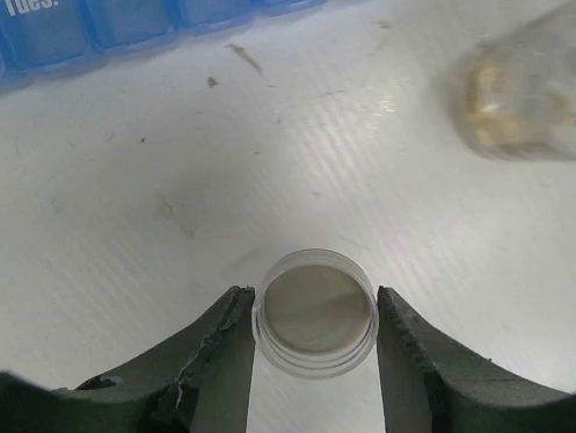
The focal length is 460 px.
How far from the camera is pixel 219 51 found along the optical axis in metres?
0.18

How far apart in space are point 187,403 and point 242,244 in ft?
0.39

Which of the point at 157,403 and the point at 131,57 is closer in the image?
the point at 157,403

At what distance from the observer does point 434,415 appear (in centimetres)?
6.9

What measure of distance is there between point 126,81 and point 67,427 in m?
0.16

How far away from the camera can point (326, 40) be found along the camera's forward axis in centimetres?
18.3

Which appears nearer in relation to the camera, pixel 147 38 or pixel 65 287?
pixel 147 38

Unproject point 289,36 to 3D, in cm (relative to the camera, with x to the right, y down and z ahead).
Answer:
(0.1, -7.0, 18.2)

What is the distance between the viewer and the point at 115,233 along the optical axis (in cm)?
18.8

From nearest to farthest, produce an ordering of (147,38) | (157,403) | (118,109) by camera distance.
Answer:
(157,403) → (147,38) → (118,109)

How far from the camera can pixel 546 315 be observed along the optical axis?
0.20 metres

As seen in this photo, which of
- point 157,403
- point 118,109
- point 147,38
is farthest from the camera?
point 118,109

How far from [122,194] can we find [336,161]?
0.286 ft

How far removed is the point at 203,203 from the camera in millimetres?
188

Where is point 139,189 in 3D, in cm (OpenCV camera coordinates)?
(-5.9, -1.0, 18.6)

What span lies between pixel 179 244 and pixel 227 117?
0.06 m

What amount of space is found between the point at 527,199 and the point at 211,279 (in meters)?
0.14

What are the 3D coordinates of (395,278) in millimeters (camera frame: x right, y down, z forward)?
(47, 27, 195)

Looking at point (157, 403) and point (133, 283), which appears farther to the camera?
point (133, 283)

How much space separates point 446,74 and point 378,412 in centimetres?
15.2

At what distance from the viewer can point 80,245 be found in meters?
0.19

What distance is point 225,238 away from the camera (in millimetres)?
190

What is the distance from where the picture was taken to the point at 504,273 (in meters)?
0.20
